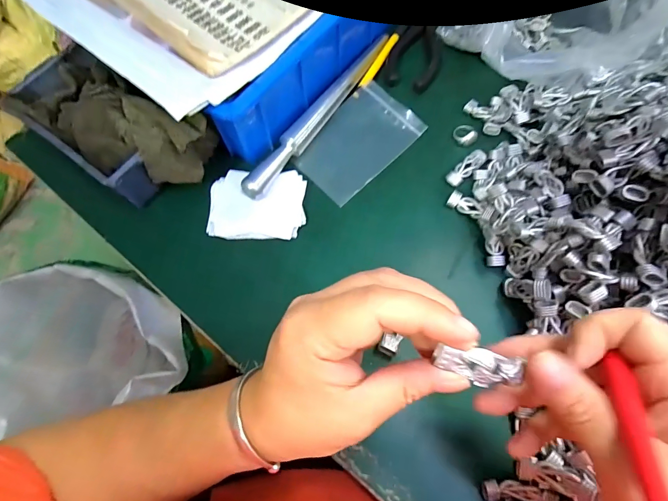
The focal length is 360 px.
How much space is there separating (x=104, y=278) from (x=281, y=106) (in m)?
0.300

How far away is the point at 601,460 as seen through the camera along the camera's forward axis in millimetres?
145

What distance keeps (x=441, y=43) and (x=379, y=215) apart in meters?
0.216

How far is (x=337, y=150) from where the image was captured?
35.4cm

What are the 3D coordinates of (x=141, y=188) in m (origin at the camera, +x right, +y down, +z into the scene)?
(-0.164, -0.053, 0.309)

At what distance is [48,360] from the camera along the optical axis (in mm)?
543

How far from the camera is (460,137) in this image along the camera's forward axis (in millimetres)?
349

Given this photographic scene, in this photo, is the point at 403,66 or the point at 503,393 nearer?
the point at 503,393

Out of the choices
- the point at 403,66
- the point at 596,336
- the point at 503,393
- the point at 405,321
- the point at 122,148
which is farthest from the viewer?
the point at 403,66

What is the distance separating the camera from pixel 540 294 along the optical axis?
0.258m

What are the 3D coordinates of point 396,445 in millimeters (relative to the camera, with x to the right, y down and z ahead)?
(45, 140, 259)

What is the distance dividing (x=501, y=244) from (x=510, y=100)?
0.148 meters

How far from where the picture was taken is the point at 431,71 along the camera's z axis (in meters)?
0.372

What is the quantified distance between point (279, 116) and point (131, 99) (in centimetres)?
11.9

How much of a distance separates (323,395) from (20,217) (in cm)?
133.2

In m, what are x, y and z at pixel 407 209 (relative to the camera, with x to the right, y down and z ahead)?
(0.067, -0.038, 0.329)

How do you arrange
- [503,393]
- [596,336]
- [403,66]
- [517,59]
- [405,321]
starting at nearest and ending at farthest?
1. [405,321]
2. [596,336]
3. [503,393]
4. [517,59]
5. [403,66]

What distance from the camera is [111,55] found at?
256 mm

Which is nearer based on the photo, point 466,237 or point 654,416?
point 654,416

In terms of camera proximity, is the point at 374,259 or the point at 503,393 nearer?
the point at 503,393

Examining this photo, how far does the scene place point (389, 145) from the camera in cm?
35.4

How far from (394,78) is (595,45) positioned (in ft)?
0.629

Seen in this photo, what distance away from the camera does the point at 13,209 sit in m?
1.068
